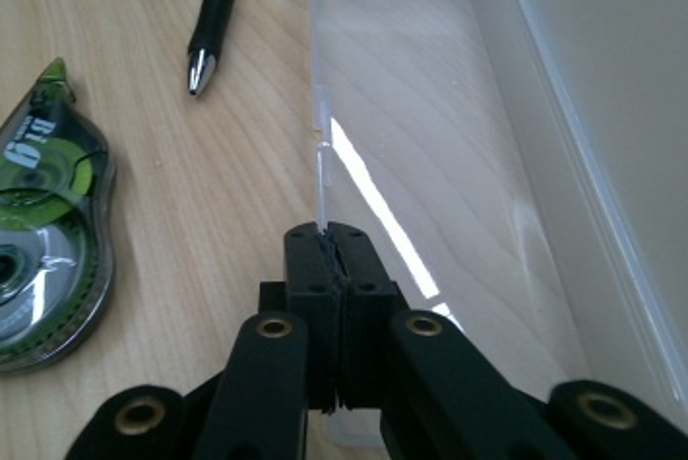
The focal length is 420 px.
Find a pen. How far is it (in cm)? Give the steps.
Location: (210, 39)
Opposite edges: (190, 39), (220, 46)
Span in pixels = sqrt((220 - 190)**2 + (46 - 39)**2) = 31 px
True span ~ 1.1 cm
Distance from the camera = focal length * true span / span in pixels = 420 * 1.1 / 31 = 14.9 cm
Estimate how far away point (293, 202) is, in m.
0.13
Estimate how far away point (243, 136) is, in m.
0.14
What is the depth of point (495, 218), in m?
0.13
